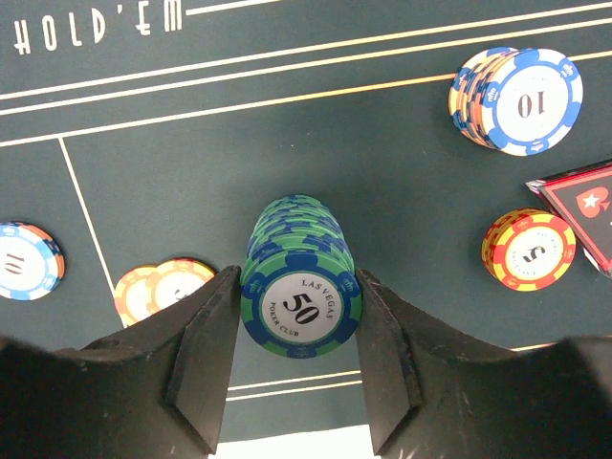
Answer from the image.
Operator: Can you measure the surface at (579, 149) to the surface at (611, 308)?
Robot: around 9.5 cm
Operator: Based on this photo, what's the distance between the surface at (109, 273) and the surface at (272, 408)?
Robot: around 12.0 cm
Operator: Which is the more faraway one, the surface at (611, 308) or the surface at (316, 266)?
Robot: the surface at (611, 308)
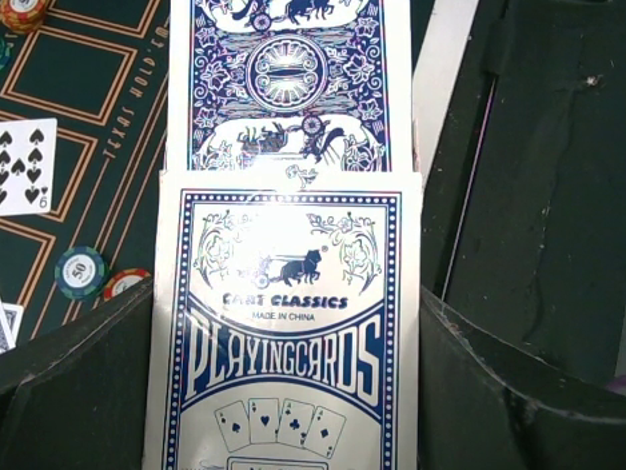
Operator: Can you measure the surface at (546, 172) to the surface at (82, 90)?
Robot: around 40.9 cm
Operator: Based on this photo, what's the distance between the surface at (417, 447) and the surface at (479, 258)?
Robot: around 32.3 cm
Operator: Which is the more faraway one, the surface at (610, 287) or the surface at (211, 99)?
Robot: the surface at (610, 287)
